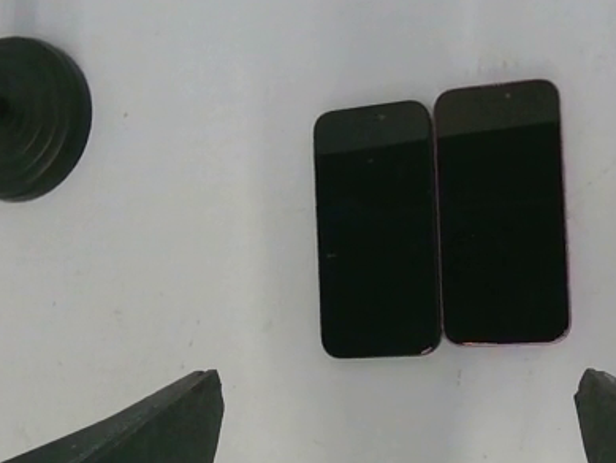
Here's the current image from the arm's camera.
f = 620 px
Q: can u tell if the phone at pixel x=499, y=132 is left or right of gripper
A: Hmm, right.
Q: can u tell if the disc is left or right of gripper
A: Hmm, left.
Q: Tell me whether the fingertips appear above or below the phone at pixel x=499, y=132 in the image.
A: In the image, the fingertips are below the phone at pixel x=499, y=132.
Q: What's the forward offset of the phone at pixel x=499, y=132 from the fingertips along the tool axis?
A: About 22 cm, forward only.
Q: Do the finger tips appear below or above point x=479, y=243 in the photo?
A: In the photo, the finger tips are below point x=479, y=243.
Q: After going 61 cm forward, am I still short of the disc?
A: No.
